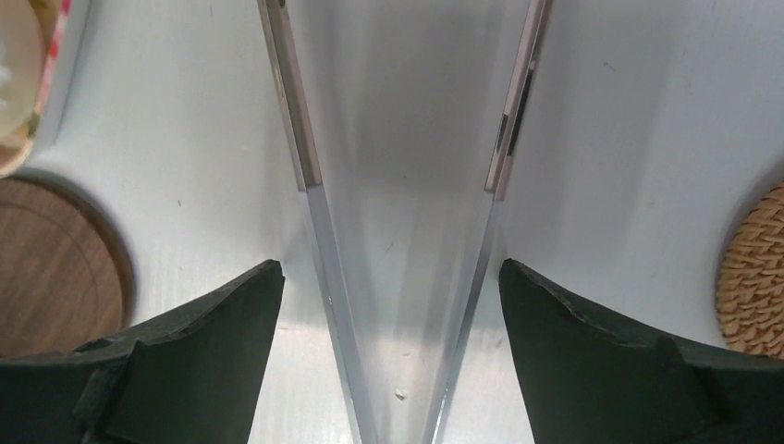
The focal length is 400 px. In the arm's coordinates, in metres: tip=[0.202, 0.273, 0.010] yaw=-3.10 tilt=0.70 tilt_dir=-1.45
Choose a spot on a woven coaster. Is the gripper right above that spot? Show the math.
Woven coaster: pixel (750, 287)
Going straight down, the gripper lands at: (392, 263)
Error right in the picture ~ 0.130 m
Error up in the picture ~ -0.005 m
Picture right, in the arm's axes = (cos(yaw), sin(yaw)) = (cos(-3.10), sin(-3.10)) = (-0.999, -0.042)
Picture up, in the arm's axes = (-sin(yaw), cos(yaw)) = (0.042, -0.999)
Move = error right * picture right + error up * picture up = 0.130 * (-0.999, -0.042) + (-0.005) * (0.042, -0.999) = (-0.130, 0.000) m
New position = tip + move = (0.202, 0.273) + (-0.130, 0.000) = (0.072, 0.273) m
Length of the move = sqrt((-0.130)**2 + 0.000**2) = 0.130 m
Lined up (within 0.02 m)? 0.130 >= 0.02, so no
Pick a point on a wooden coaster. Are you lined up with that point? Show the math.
Wooden coaster: pixel (64, 282)
Going straight down, the gripper lands at: (392, 263)
Error right in the picture ~ -0.132 m
Error up in the picture ~ -0.010 m
Picture right, in the arm's axes = (cos(yaw), sin(yaw)) = (cos(-3.10), sin(-3.10)) = (-0.999, -0.042)
Picture up, in the arm's axes = (-sin(yaw), cos(yaw)) = (0.042, -0.999)
Move = error right * picture right + error up * picture up = -0.132 * (-0.999, -0.042) + (-0.010) * (0.042, -0.999) = (0.131, 0.016) m
New position = tip + move = (0.202, 0.273) + (0.131, 0.016) = (0.333, 0.289) m
Length of the move = sqrt(0.131**2 + 0.016**2) = 0.132 m
Lined up (within 0.02 m)? 0.132 >= 0.02, so no
